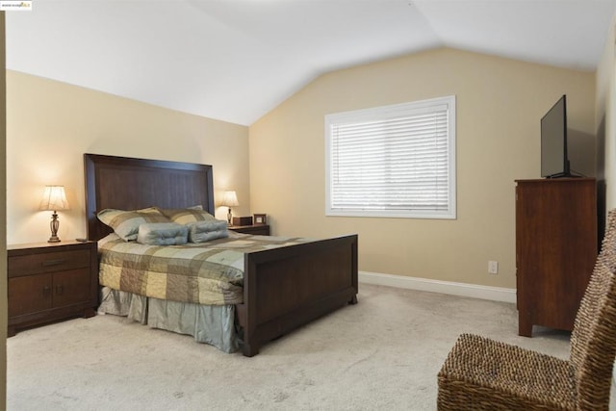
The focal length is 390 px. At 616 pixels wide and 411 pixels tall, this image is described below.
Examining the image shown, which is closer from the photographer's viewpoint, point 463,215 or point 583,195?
point 583,195

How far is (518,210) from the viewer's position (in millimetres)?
2996

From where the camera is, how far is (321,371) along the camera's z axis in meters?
2.37

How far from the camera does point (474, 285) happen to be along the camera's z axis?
4129mm

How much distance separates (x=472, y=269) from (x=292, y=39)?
3068 mm

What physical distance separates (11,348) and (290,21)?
11.3ft

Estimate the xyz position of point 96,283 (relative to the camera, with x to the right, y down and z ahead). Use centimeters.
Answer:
(-193, 71, 354)

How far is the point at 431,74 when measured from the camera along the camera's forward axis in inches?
171

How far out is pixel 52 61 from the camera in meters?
3.45

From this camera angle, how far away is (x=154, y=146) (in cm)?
455

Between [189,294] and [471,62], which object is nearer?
[189,294]

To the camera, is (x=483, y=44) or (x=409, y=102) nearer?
(x=483, y=44)

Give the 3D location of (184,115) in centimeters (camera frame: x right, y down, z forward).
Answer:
(-155, -112, 488)

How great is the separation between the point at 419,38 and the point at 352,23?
814 millimetres

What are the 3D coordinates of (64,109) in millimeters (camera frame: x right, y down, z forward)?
(-2343, -924, 3736)

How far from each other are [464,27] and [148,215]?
3468 mm

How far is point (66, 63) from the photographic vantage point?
11.6 ft

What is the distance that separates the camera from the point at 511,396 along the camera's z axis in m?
1.34

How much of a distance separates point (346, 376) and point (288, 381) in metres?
0.35

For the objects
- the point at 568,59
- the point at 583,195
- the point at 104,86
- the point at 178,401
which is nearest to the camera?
the point at 178,401

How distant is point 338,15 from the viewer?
3492 millimetres

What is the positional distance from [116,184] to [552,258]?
13.3 ft

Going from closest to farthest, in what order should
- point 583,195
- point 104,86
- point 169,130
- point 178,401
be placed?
point 178,401
point 583,195
point 104,86
point 169,130
